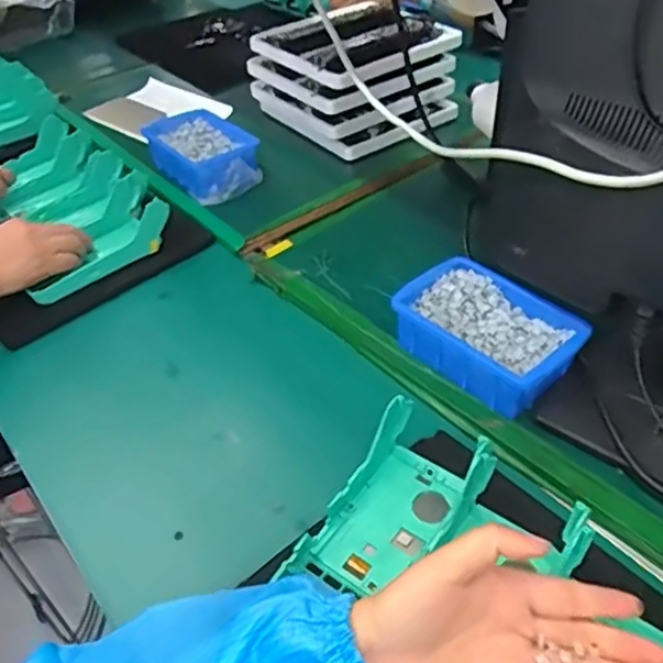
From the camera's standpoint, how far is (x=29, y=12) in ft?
4.208

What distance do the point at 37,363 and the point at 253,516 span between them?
29.3 centimetres

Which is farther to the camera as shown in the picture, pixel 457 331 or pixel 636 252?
pixel 457 331

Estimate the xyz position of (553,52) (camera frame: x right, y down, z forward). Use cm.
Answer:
(16.2, -20.4, 47.6)

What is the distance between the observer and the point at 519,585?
36.5 cm

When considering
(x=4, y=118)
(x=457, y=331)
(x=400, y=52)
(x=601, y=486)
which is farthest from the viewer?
(x=4, y=118)

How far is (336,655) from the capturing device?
1.121 ft

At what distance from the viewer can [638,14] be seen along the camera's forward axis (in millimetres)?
430

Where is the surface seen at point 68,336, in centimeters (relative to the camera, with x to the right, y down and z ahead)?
(-27.2, 0.6, 68.5)

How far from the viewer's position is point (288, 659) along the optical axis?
0.346 metres

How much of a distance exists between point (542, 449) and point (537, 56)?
29.7 cm

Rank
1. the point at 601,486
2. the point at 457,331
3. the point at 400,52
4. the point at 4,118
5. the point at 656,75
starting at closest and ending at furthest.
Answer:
the point at 656,75 → the point at 601,486 → the point at 457,331 → the point at 400,52 → the point at 4,118

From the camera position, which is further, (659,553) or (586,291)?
(586,291)

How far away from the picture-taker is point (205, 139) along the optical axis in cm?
86.8

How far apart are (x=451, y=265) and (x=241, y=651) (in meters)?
0.382

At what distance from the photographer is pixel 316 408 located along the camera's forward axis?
0.773 m

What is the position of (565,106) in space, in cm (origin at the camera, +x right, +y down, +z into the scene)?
(17.2, -16.6, 48.0)

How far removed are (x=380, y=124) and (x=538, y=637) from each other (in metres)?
0.678

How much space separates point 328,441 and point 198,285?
0.236 m

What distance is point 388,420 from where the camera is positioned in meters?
0.497

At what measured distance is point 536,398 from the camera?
1.796ft

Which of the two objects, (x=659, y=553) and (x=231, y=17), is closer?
(x=659, y=553)

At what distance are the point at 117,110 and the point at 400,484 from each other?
2.772 ft
